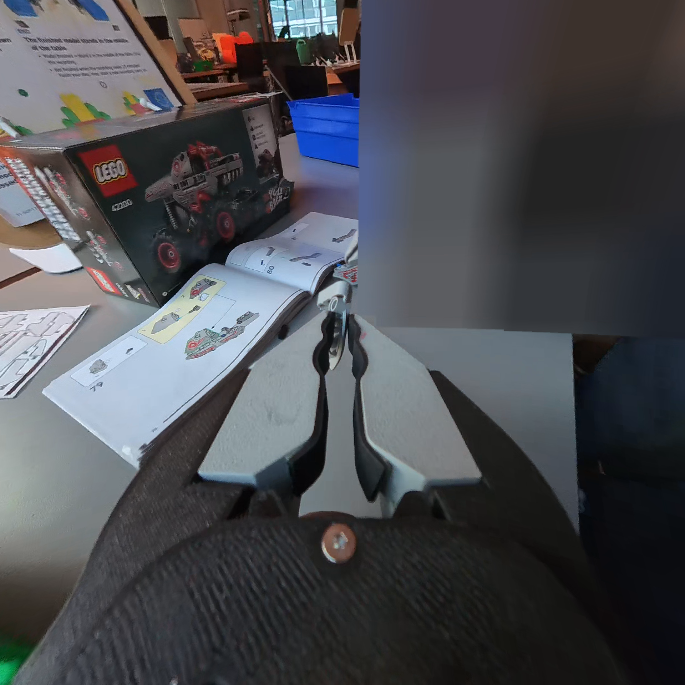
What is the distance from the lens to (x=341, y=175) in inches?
22.91

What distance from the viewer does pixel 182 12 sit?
4613 millimetres

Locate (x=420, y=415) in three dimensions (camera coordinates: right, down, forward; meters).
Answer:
(0.022, 0.020, 0.079)

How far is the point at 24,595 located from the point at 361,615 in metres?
0.202

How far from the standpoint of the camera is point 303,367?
96mm

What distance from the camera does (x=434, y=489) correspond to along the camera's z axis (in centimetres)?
6.2

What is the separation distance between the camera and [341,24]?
8.795 ft

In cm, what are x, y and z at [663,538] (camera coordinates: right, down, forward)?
(15.4, 9.4, 13.8)

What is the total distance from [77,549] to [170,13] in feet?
24.168

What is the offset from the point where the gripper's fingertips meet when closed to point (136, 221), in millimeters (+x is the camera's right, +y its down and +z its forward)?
(-179, -90, 98)

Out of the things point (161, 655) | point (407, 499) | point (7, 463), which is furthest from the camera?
point (7, 463)

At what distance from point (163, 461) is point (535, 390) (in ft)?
0.754

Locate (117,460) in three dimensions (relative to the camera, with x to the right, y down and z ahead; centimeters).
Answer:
(-14.5, 7.6, 18.5)

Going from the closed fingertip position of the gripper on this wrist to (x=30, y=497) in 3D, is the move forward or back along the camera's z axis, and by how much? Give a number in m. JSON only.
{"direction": "forward", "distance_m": 0.019}

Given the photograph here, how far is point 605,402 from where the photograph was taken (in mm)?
205

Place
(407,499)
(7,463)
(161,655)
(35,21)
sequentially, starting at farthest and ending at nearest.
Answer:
(35,21) → (7,463) → (407,499) → (161,655)

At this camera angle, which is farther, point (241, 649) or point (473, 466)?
point (473, 466)

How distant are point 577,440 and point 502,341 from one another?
86 mm

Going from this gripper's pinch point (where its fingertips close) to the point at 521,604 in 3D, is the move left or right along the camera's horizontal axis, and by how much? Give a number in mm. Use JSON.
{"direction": "right", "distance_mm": 27}

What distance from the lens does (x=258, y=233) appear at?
1.331 ft

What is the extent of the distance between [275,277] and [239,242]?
0.340 feet

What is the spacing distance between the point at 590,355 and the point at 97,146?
0.429 meters

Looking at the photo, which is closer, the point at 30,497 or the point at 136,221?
the point at 30,497

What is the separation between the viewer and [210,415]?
0.079 m

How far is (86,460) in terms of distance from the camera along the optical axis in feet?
0.611

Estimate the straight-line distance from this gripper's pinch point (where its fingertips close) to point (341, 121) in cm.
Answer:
58.6

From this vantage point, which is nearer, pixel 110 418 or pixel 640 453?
pixel 640 453
